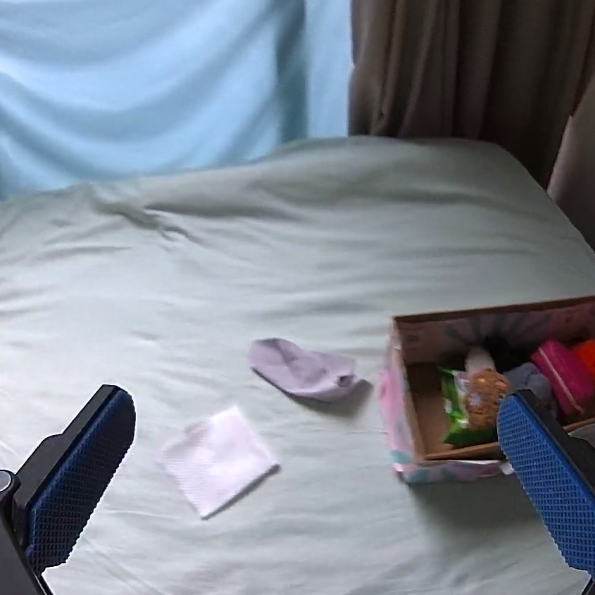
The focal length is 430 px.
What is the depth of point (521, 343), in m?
0.527
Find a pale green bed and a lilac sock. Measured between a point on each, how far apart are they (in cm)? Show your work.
Pale green bed: at (248, 577), depth ≈ 36.9 cm
Lilac sock: at (304, 376), depth ≈ 54.3 cm
Gap in the image plane ≈ 19.7 cm
Depth gap = 54.3 - 36.9 = 17.4 cm
Distance = √(gap in the image plane² + depth gap²) = √(19.7² + 17.4²) = 26.3 cm
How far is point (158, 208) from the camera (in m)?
0.741
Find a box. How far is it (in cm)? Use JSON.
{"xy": [406, 436], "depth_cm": 41.3}
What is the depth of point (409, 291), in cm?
63.5
